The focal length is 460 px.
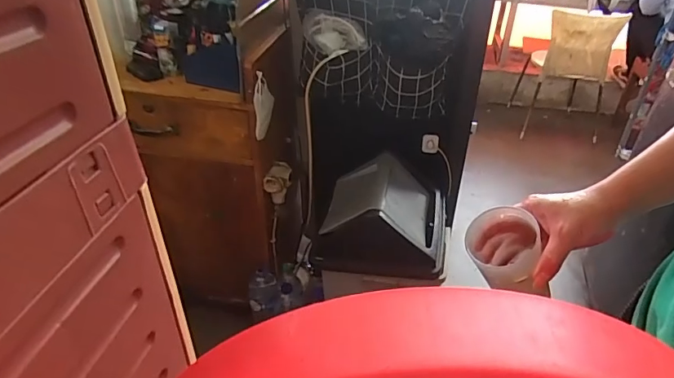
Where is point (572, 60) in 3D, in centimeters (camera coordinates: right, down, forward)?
(128.8, -70.3, 235.2)

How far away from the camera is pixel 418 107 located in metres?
1.084

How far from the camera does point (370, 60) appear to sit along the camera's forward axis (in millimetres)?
1070

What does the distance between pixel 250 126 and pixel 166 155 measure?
239mm

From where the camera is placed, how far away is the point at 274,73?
138.2 cm

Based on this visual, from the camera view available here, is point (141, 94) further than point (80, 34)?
Yes

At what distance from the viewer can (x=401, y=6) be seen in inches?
39.44

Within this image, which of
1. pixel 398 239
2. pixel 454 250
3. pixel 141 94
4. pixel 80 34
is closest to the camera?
pixel 80 34

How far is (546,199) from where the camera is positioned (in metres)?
0.479

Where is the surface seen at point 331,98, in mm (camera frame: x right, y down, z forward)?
(-9, -225, 1153)

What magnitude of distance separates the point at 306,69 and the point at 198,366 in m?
0.968

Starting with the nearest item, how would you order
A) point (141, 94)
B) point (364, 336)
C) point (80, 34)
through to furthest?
point (364, 336) → point (80, 34) → point (141, 94)

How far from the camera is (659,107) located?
4.082 ft

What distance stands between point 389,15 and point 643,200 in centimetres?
73.4

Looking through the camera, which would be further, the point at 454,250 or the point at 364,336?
the point at 454,250

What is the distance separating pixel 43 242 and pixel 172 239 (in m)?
1.297

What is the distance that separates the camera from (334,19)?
3.448 feet

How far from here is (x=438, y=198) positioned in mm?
1288

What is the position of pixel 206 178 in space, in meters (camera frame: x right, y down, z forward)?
(-0.345, -0.029, 1.309)

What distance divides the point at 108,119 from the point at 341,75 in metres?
0.867

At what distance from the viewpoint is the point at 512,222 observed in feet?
1.617

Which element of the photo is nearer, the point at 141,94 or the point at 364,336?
the point at 364,336

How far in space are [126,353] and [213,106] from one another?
906 millimetres
